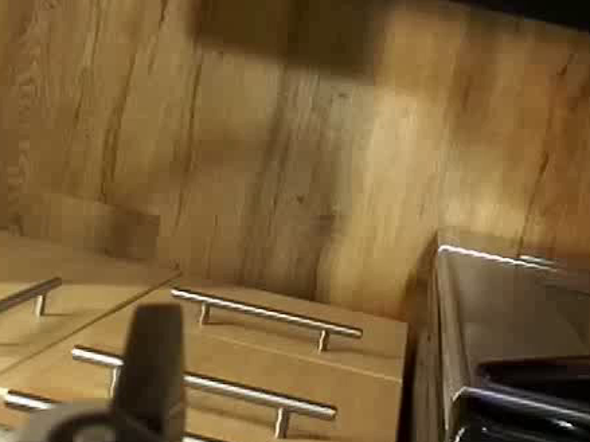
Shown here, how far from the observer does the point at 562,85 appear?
1.30 meters

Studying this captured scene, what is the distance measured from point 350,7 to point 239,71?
17.3cm

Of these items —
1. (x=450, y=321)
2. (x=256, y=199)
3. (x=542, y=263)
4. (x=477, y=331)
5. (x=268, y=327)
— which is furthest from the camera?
(x=256, y=199)

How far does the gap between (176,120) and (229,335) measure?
19.02 inches

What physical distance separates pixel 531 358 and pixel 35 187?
103.5cm

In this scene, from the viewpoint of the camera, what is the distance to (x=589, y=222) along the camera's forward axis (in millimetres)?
1318

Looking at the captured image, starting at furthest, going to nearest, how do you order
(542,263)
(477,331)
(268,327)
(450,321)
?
(542,263), (268,327), (450,321), (477,331)

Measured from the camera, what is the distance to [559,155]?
4.297 ft

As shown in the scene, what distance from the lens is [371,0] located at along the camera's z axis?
1324 millimetres

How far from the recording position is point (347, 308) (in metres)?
1.36

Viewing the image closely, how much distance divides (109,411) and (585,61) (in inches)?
49.38

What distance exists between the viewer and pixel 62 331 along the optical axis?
876 millimetres

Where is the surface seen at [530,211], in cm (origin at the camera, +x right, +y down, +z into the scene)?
(31.3, -1.2, 132.4)

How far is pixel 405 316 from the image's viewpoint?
4.444ft

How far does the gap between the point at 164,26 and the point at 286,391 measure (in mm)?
725

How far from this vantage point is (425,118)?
1329mm

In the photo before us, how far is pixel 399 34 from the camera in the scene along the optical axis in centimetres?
132.3

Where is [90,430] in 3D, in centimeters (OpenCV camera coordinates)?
(-2.4, 2.5, 11.6)

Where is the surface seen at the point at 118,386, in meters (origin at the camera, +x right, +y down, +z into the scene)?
(-0.024, 0.022, 0.133)

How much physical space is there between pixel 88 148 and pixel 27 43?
0.17 meters

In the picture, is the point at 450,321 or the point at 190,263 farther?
the point at 190,263

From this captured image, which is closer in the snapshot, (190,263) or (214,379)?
(214,379)
